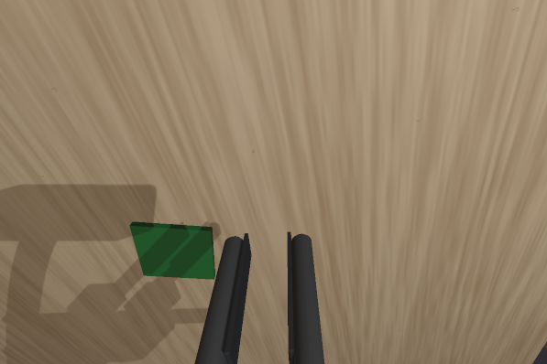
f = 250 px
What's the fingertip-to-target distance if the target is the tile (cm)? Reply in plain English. From the fingertips, the distance to the tile comes to 13.4 cm.
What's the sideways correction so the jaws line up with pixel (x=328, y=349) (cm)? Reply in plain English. The side offset from the fingertips to pixel (x=328, y=349) works out to 4.9 cm to the right.
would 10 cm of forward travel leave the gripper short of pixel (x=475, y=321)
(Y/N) N
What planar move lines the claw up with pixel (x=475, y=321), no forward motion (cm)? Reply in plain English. To face pixel (x=475, y=321) head-on, the hand should translate 19.2 cm to the right and 20.1 cm down.
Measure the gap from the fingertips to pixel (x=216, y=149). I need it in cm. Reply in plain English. The distance separating pixel (x=216, y=149) from the fingertips is 7.9 cm.
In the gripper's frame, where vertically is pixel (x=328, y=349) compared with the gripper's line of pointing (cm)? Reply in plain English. Relative to where the jaws point in the wrist view, pixel (x=328, y=349) is 25.5 cm down.
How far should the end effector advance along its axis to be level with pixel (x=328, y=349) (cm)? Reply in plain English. Pixel (x=328, y=349) lies ahead of the gripper tips, along the gripper axis, by 6.3 cm.
